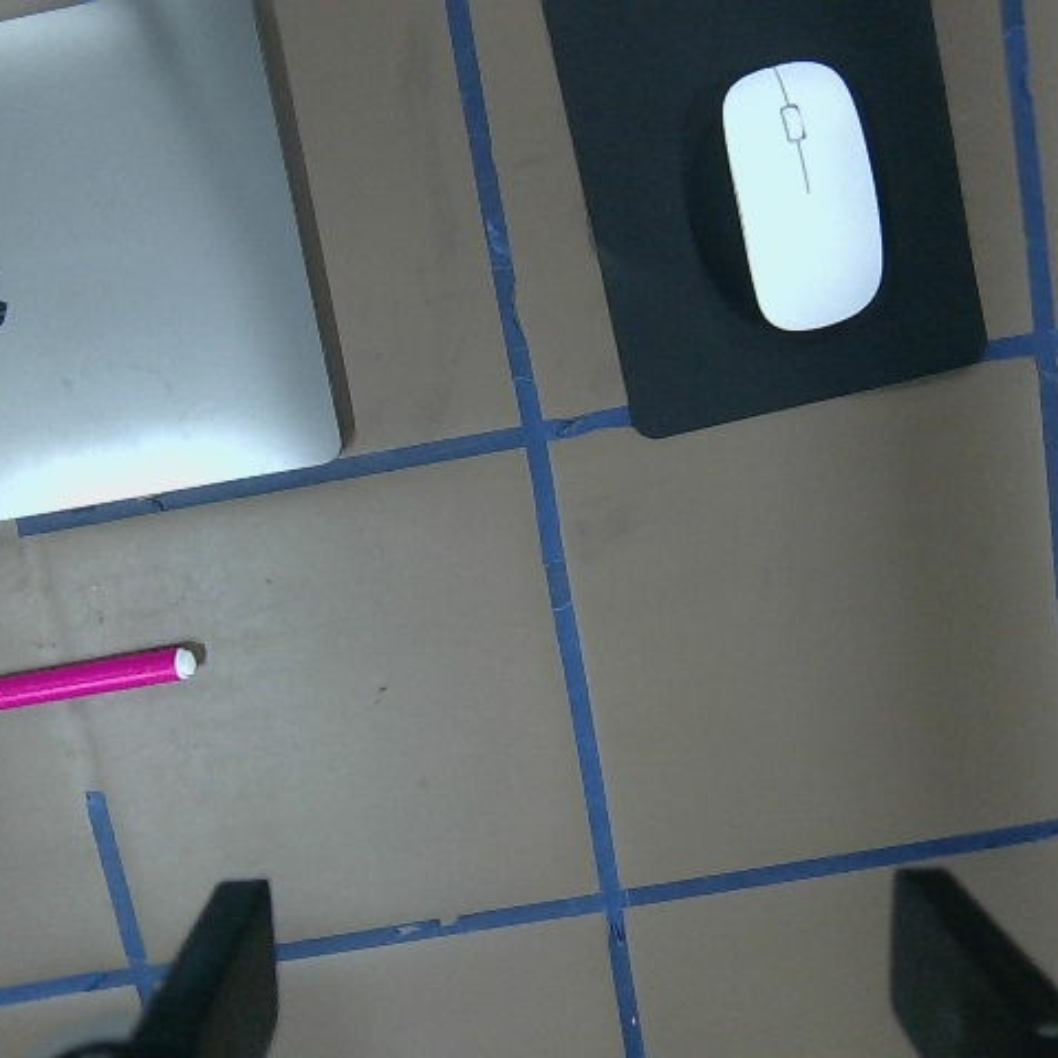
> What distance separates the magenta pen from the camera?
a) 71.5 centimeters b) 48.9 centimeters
b
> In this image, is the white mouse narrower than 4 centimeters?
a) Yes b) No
b
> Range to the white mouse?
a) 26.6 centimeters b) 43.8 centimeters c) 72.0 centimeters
b
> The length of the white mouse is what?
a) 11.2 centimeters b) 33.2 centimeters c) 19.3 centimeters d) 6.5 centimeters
a
